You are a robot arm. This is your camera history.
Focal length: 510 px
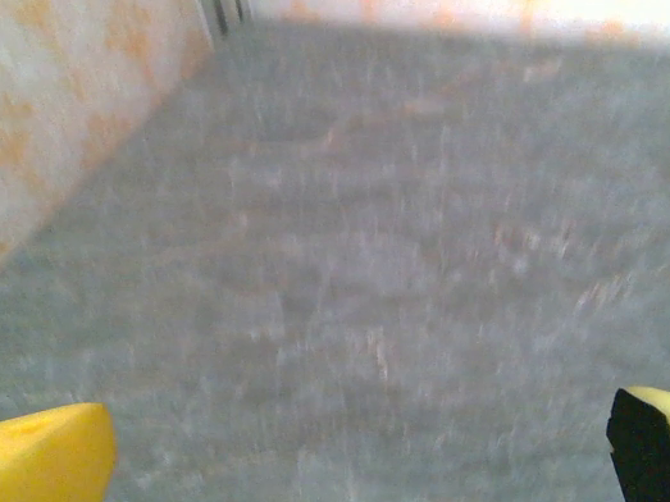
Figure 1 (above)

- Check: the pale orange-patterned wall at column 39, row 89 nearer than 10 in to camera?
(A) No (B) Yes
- (A)
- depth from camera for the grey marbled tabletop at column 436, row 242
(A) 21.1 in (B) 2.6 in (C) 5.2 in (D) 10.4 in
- (D)
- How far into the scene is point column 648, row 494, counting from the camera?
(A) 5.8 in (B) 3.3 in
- (B)
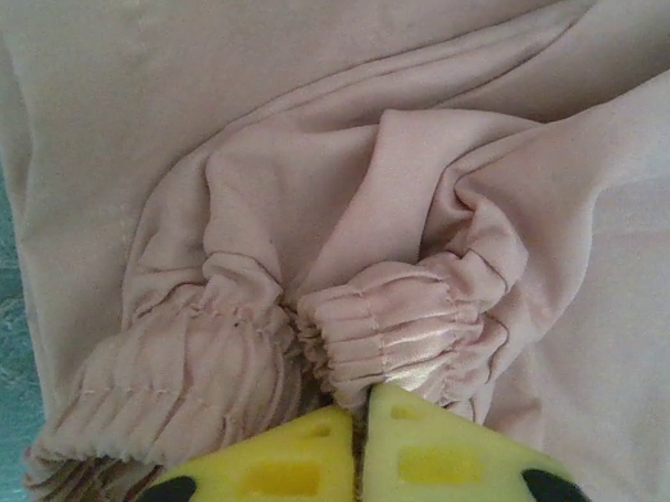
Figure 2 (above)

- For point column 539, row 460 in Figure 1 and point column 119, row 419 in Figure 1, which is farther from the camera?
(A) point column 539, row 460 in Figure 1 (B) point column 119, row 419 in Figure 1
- (B)
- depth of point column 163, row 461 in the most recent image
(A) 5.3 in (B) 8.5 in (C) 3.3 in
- (C)
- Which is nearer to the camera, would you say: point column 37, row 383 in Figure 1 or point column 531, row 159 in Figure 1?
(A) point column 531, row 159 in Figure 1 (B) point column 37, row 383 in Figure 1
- (B)
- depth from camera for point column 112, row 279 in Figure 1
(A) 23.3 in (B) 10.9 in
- (B)
